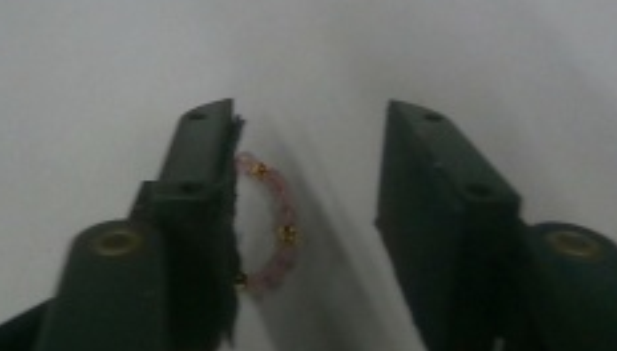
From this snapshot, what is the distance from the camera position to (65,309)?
0.06m

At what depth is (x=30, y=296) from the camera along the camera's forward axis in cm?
11.9

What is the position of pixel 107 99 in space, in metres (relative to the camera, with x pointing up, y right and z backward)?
(0.018, -0.048, -0.134)

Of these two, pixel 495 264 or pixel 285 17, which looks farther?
pixel 285 17

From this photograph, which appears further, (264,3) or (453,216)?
(264,3)

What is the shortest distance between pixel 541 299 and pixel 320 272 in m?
0.06

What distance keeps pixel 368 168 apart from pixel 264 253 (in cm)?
3.0

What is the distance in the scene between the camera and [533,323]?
6.8 cm

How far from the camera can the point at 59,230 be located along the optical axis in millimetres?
124

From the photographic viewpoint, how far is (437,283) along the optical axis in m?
0.08

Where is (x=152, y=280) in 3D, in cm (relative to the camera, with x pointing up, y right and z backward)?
(-1.2, -1.8, -6.5)

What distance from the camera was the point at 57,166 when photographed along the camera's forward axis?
0.13m

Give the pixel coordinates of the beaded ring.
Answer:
(269, 224)

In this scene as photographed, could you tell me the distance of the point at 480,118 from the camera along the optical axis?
138 mm

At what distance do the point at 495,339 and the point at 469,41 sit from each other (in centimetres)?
8.6

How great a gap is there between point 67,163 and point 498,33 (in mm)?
108

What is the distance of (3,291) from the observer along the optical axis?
0.12 metres

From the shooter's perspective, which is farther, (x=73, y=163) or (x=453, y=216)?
(x=73, y=163)
